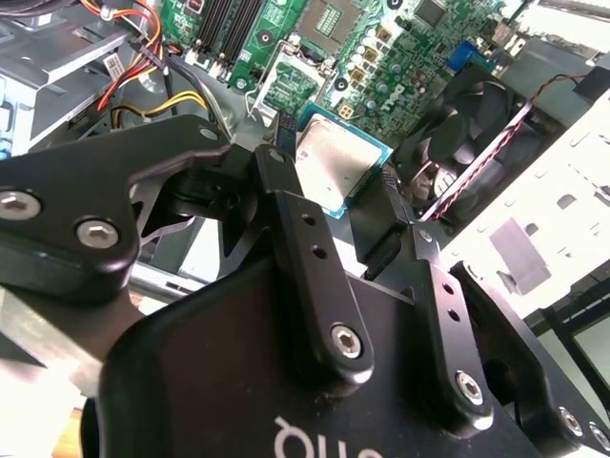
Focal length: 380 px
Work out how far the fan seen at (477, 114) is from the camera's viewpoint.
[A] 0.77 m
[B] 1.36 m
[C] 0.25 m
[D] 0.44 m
C
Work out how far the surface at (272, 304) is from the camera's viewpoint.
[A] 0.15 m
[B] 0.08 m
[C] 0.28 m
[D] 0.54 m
B
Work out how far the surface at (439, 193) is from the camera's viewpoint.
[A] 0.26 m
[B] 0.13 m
A
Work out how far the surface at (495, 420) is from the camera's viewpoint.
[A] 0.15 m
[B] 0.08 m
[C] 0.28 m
B
